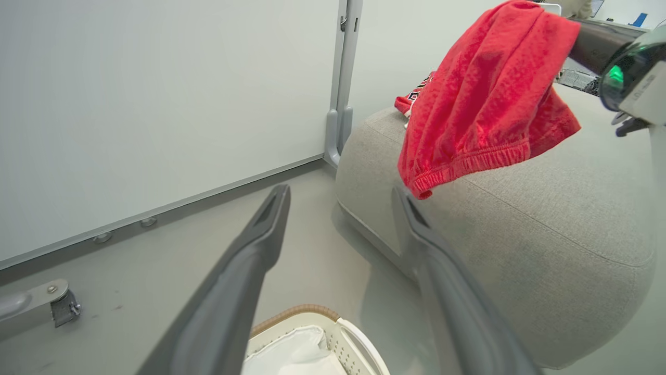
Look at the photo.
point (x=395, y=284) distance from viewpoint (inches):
23.7
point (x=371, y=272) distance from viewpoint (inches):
24.6
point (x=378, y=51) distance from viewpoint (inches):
32.1
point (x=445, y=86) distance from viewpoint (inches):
8.2
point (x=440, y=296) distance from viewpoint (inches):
2.6
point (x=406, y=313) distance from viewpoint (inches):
21.6
